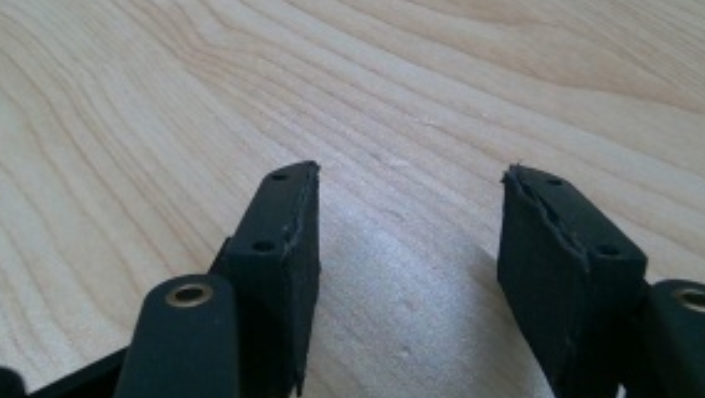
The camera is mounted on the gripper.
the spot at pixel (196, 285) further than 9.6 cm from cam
no
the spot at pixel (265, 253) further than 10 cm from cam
no
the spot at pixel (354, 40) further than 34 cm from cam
no
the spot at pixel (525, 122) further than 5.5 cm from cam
yes
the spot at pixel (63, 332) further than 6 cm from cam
yes
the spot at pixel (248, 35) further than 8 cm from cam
yes
